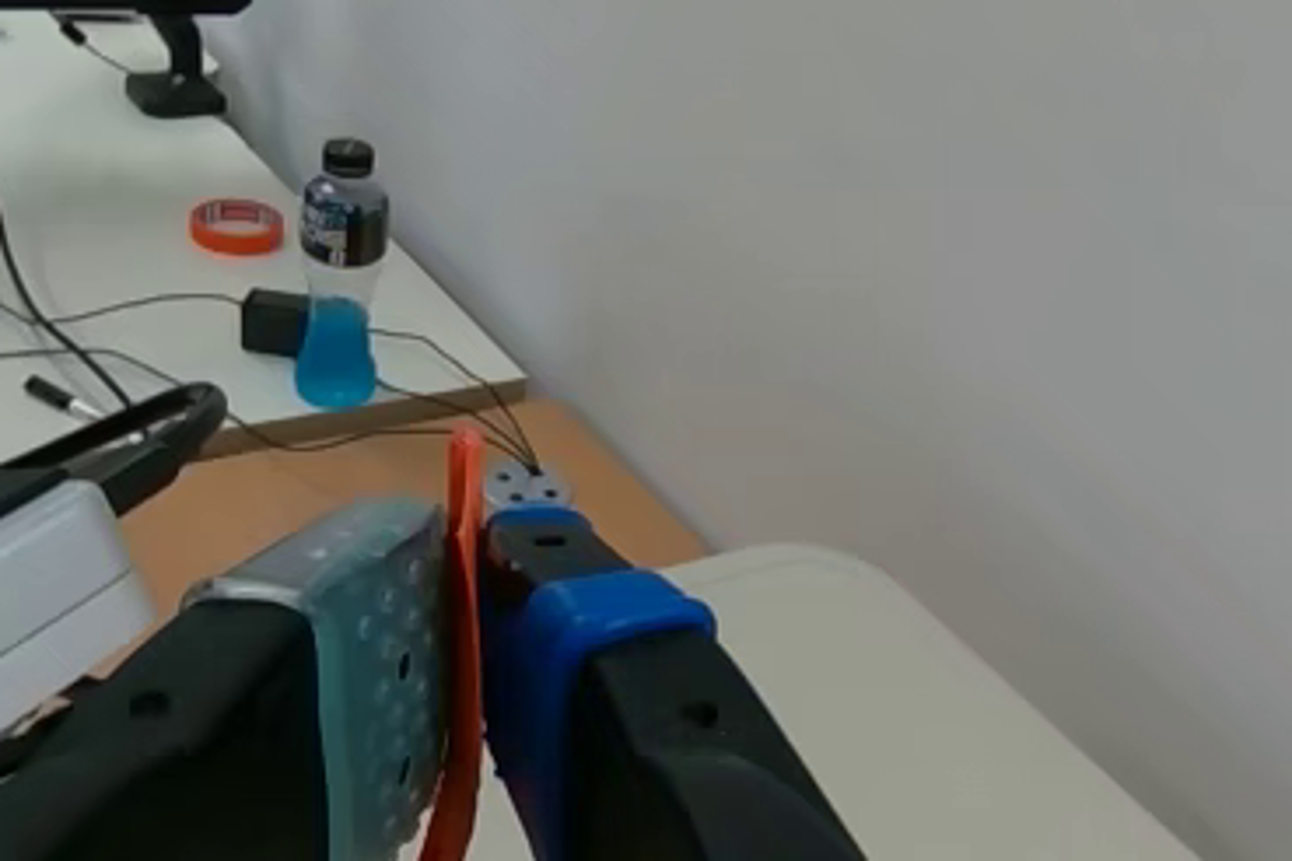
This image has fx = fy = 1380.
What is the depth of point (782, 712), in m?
0.64
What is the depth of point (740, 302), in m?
1.00
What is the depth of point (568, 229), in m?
1.17
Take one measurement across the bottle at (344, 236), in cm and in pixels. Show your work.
Physical size ≈ 22.4 cm
Edge pixels: (340, 408), (347, 142)
Size in the image = √((347 - 340)² + (408 - 142)²) = 266 px
